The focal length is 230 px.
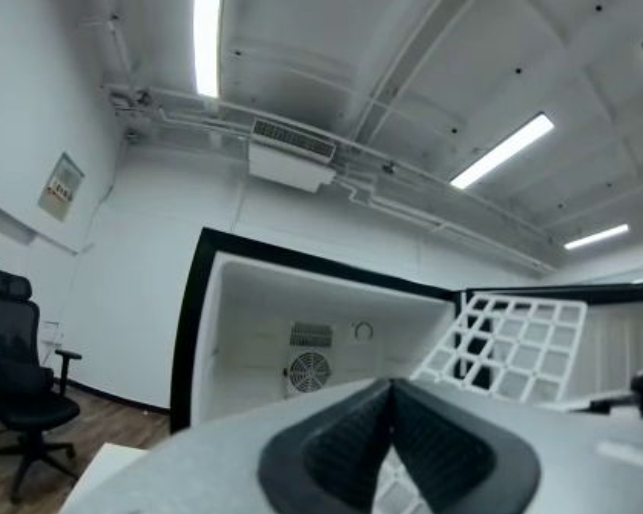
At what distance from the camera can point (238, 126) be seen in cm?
239.8

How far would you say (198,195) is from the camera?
8.713ft

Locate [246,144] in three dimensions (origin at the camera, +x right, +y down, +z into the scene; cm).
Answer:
(-96.6, -137.3, 277.7)

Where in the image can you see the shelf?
[517, 338]

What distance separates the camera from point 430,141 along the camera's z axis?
2533mm

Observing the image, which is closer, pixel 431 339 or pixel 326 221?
pixel 431 339

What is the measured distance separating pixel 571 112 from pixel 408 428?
3357 mm

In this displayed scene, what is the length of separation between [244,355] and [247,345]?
0.69 inches

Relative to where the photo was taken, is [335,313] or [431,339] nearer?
[431,339]

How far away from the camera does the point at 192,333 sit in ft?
0.722

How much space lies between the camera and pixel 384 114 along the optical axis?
2.151 m

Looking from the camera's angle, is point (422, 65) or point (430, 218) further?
point (430, 218)

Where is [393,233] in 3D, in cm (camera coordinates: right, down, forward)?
(100.9, -33.6, 315.4)

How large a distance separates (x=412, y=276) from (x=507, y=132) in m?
2.273

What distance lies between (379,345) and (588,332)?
0.422 m

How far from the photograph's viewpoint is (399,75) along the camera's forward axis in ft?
5.795

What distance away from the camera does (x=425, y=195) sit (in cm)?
304.3

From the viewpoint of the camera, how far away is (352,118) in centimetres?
232.6
